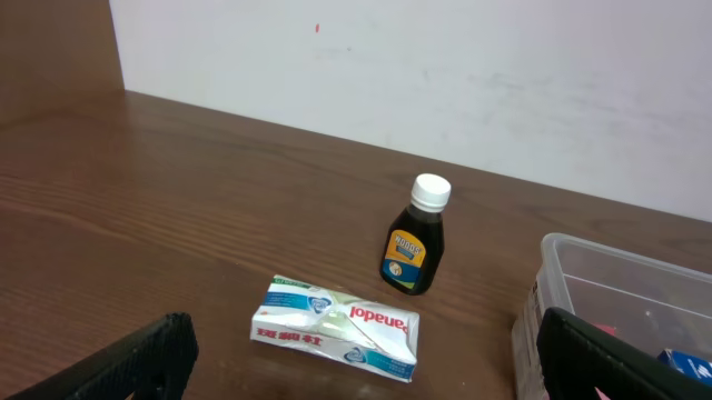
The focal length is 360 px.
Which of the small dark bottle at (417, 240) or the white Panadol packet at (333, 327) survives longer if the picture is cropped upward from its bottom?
The small dark bottle.

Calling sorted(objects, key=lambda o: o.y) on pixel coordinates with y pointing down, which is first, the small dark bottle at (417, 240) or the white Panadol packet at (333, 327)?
The small dark bottle.

